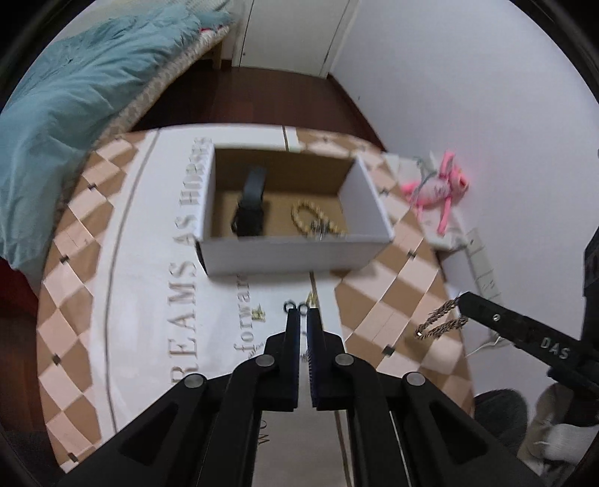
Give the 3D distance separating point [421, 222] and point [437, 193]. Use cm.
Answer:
~13.2 centimetres
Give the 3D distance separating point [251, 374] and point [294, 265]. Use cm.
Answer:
~17.1 centimetres
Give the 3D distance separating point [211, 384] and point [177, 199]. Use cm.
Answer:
~25.2 centimetres
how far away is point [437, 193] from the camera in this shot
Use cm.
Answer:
Point [437, 193] sits about 72.0 centimetres away.
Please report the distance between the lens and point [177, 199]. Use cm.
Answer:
Estimated at 25.0 centimetres.
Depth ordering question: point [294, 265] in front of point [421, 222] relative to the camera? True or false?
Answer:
true
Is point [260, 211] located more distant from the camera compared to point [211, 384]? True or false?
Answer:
true
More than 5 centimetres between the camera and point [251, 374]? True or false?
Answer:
true
